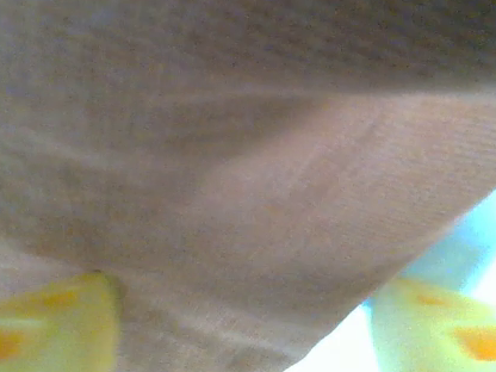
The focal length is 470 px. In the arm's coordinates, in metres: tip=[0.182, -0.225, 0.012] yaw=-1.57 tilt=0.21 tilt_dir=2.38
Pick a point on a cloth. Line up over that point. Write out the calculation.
Cloth: at (222, 72)
Going straight down, the gripper lands at: (240, 295)
Gap right in the image ≈ -0.002 m
Gap up in the image ≈ 0.053 m
Image right, in the arm's axes = (cos(yaw), sin(yaw)) = (cos(-1.57), sin(-1.57)) = (0.001, -1.000)
Image up, in the arm's axes = (-sin(yaw), cos(yaw)) = (1.000, 0.001)
Move = gap right × image right + gap up × image up = -0.002 × (0.001, -1.000) + 0.053 × (1.000, 0.001) = (0.053, 0.002) m
Target = tip + move = (0.182, -0.225) + (0.053, 0.002) = (0.235, -0.223) m
Distance to move = √(0.053² + 0.002²) = 0.053 m
Lined up already (within 0.02 m)? 0.053 ≥ 0.02, so no
